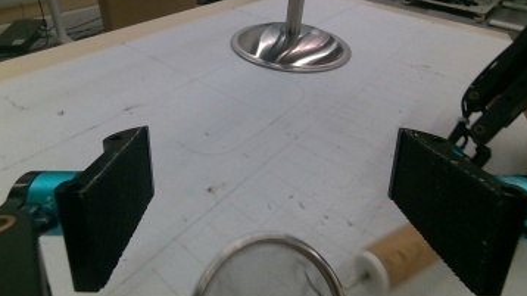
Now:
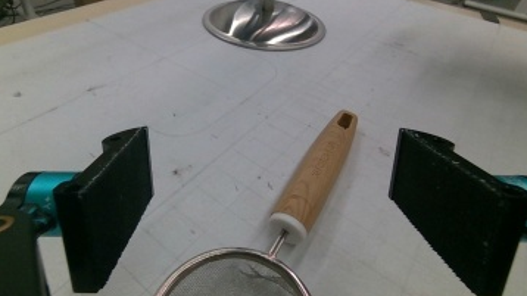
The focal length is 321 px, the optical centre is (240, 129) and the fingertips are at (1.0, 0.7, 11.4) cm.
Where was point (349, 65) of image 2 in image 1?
[376, 87]
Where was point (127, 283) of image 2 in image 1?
out of view
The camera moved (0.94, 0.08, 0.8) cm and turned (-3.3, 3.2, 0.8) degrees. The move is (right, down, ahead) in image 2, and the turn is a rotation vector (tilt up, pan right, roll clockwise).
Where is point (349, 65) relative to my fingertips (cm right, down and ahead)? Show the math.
In image 1: (376, 87)
Lens distortion: small
With the camera's turn undone = (376, 87) rotated by (3.3, -3.2, -0.8) degrees = (356, 67)
Shift in x = 356 - 349 = 7 px, too small to triangulate
Depth: about 32.6 cm
Right of the camera: about 11.2 cm
Down from the camera: about -6.6 cm
From the fingertips = (right, down, depth) - fingertips = (11.2, -6.6, 32.6) - (1.0, 0.7, 11.4) = (10.2, -7.3, 21.2) cm
Between the fingers? no
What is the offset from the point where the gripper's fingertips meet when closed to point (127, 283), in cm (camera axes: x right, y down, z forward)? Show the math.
In image 1: out of view, so can't triangulate
Depth: about 14.8 cm
Right of the camera = (x - centre x) * depth / focal length = (127 - 240) * 14.8 / 321 = -5.2 cm
Down from the camera = (y - centre y) * depth / focal length = (283 - 129) * 14.8 / 321 = 7.1 cm
From the fingertips = (right, down, depth) - fingertips = (-5.2, 7.1, 14.8) - (1.0, 0.7, 11.4) = (-6.2, 6.4, 3.4) cm
Between the fingers? no
